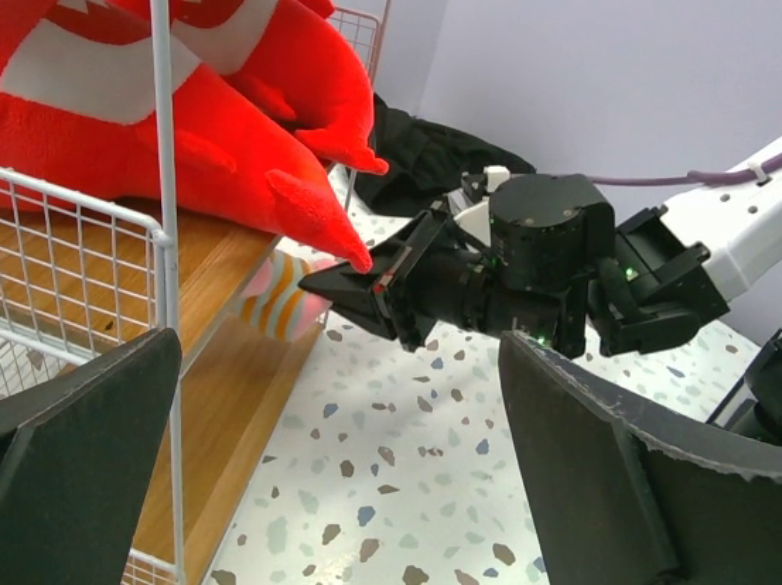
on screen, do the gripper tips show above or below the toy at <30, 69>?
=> The gripper tips appear below the toy at <30, 69> in the image.
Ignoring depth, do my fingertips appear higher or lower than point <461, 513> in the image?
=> In the image, the fingertips appear higher than point <461, 513>.
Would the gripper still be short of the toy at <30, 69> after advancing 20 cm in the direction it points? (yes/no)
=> No.
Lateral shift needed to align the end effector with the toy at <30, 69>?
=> Should be 11.9 cm left.
